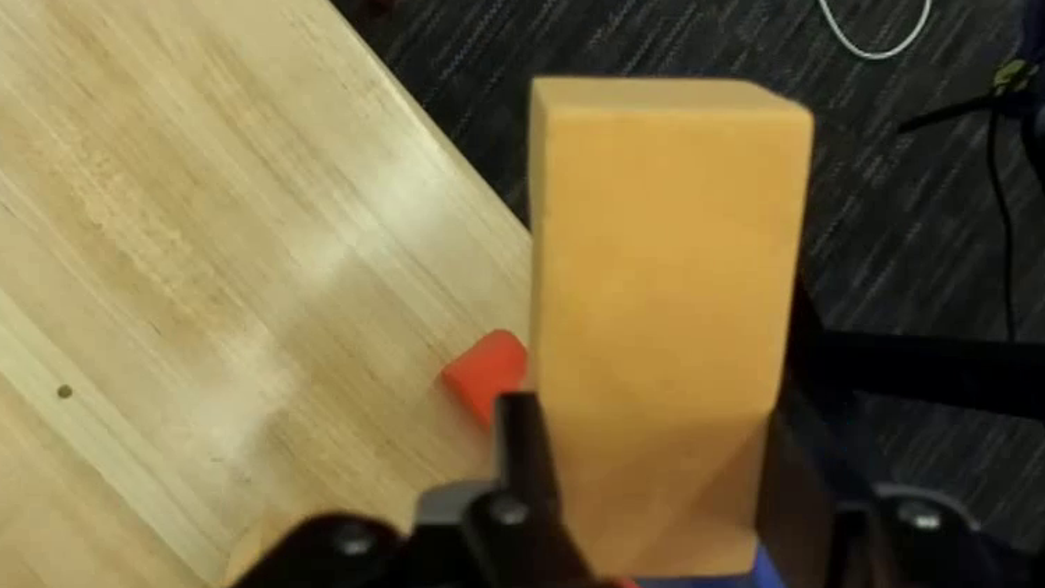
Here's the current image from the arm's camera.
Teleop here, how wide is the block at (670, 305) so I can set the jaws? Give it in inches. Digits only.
1.6
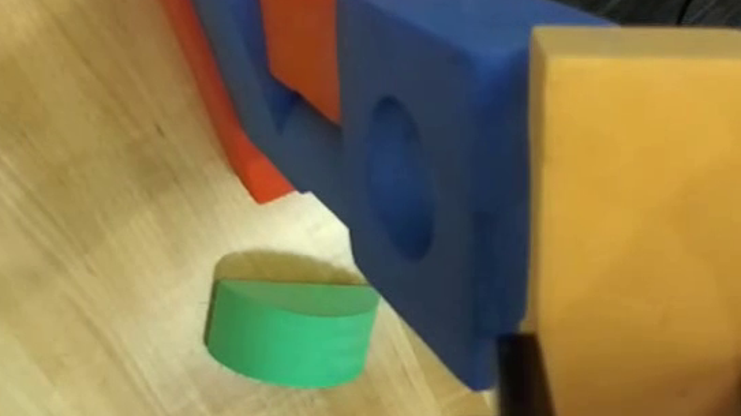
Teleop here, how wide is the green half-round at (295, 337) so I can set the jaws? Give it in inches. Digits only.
1.9
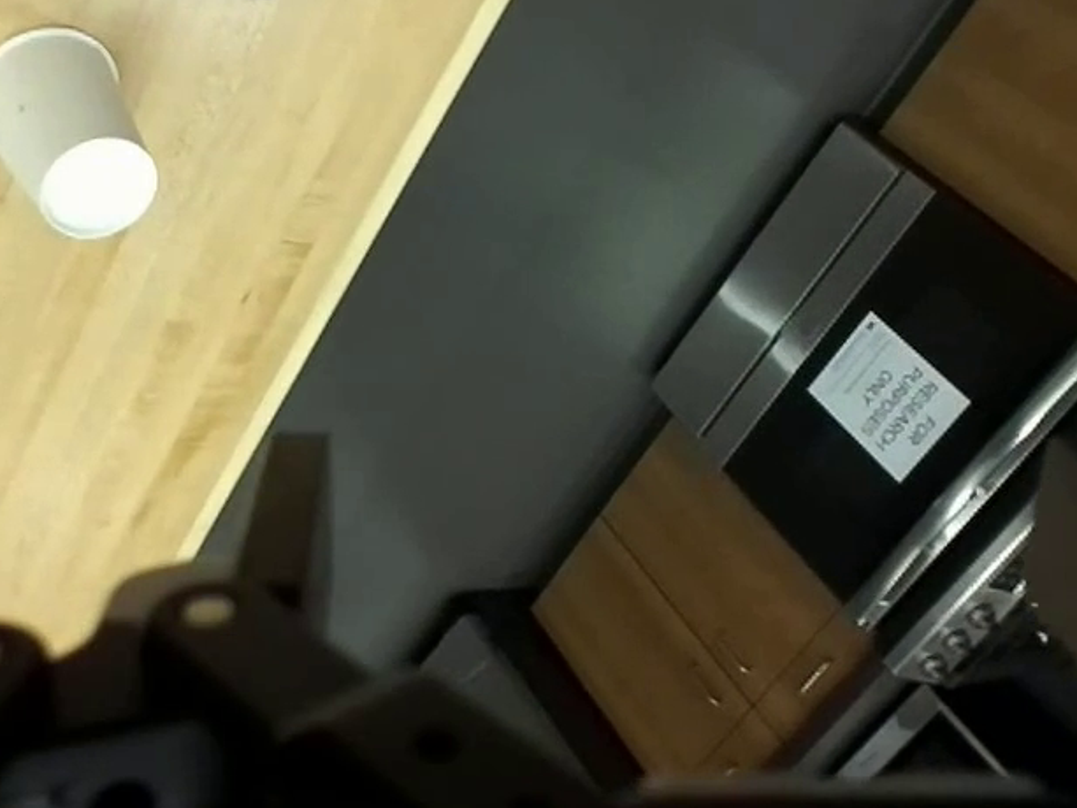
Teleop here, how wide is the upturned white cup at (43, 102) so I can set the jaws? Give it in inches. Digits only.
2.6
